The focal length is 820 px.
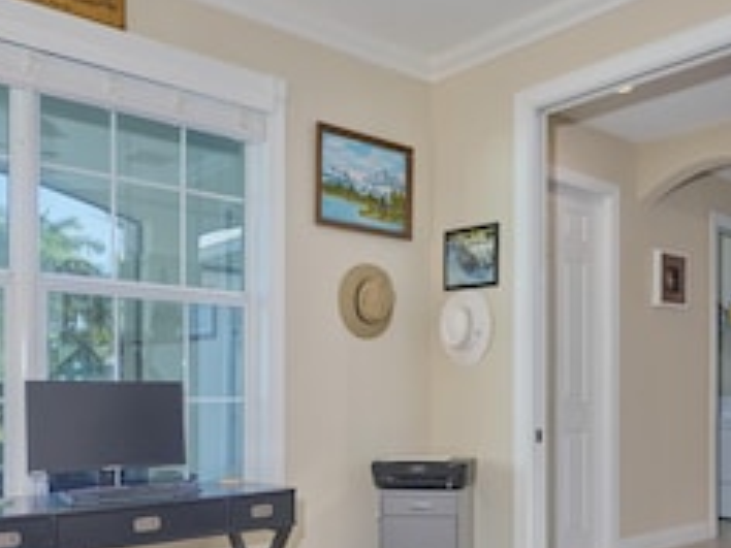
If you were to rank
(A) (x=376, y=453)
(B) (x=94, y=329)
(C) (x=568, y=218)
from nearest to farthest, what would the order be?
(B) (x=94, y=329) < (A) (x=376, y=453) < (C) (x=568, y=218)

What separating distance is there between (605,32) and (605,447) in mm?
2677

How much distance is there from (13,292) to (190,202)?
0.81 m

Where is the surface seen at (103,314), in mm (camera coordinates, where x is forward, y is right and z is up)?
(3322, -976, -183)

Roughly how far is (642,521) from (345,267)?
9.44 feet

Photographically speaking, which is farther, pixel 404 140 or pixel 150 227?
pixel 404 140

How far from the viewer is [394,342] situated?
4077mm

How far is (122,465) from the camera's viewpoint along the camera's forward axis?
3.00 metres

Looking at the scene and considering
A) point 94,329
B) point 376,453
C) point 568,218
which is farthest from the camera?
point 568,218

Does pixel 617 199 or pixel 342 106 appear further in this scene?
pixel 617 199

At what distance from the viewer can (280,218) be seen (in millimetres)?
3743

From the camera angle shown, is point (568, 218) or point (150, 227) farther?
point (568, 218)

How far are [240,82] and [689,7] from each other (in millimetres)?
1831

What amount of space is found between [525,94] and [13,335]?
2371 millimetres

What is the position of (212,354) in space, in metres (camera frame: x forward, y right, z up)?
(3.59, -0.63, -0.37)

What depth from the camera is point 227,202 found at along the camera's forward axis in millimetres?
3727

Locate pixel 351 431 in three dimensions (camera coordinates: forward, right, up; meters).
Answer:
(3.86, -0.05, -0.76)

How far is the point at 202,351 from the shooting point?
356cm

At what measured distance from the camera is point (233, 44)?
3.74 meters

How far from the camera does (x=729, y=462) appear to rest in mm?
6558

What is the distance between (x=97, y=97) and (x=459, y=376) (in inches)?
77.5

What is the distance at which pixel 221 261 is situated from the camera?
3.67m

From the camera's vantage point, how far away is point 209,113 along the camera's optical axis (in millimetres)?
3607
